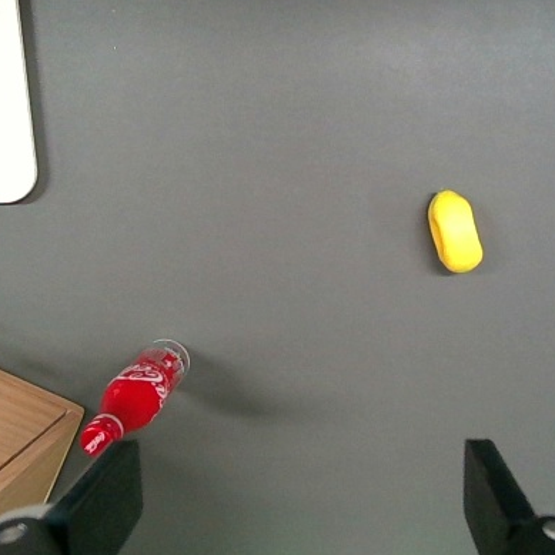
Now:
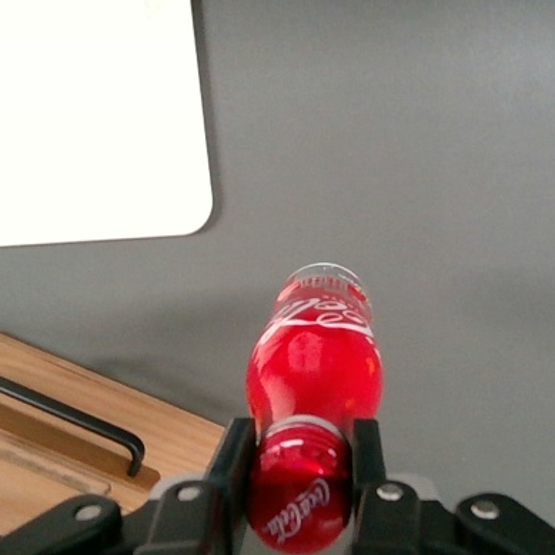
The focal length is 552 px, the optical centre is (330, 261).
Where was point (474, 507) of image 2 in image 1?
on the gripper
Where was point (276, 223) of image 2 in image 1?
[98, 195]
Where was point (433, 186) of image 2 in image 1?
[244, 165]
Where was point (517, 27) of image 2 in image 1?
[318, 23]
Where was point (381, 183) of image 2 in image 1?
[196, 161]
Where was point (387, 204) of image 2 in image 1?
[202, 181]
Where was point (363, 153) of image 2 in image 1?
[178, 132]
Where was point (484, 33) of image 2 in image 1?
[288, 27]
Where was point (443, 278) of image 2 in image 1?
[255, 253]
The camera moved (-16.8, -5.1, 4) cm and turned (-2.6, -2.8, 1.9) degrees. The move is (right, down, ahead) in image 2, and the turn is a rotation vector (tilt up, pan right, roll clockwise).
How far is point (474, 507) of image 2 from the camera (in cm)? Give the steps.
In image 1: it moves with the camera, so can't triangulate
Depth ~ 10.2 cm
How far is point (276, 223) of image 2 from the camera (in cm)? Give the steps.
In image 1: (98, 195)
Lens distortion: small
With the camera's turn undone = (98, 195) rotated by (2.6, 2.8, -1.9) degrees = (125, 178)
Shift in x = 125 - 276 = -151 px
Pixels from centre = 125 - 330 = -205 px
Depth = (focal length * move right - pixels from centre * move ahead) / shift = (552 * (-16.8) - (-205) * 4) / (-151) = (-9273.6 - (-820)) / (-151) = -8453.6 / (-151) = 56.0 cm
